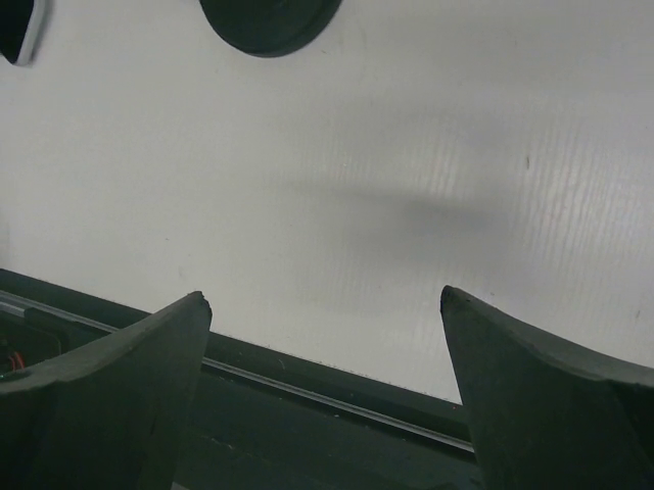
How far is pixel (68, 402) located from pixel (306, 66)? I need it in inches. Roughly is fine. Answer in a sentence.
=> That's roughly 10 inches.
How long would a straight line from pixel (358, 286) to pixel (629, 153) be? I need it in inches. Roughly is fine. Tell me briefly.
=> Roughly 7 inches.
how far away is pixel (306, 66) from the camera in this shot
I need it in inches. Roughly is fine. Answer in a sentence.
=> It's about 11 inches away.
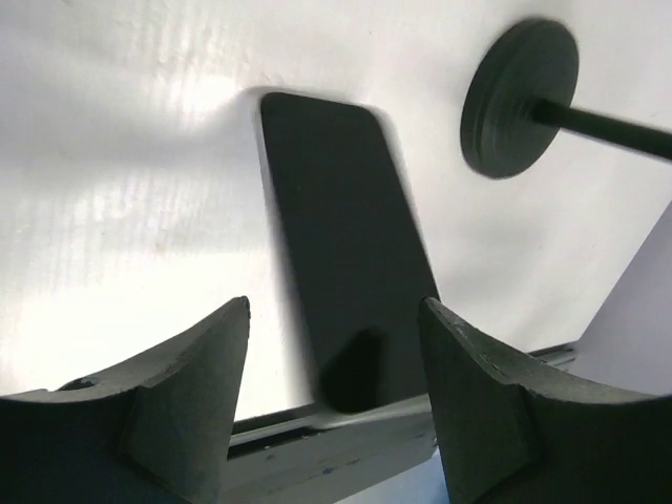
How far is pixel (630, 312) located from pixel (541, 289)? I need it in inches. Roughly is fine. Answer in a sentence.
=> That's roughly 14 inches.
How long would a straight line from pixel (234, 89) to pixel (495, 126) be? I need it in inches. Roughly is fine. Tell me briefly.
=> Roughly 7 inches.
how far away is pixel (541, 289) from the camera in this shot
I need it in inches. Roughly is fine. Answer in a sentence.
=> It's about 20 inches away.
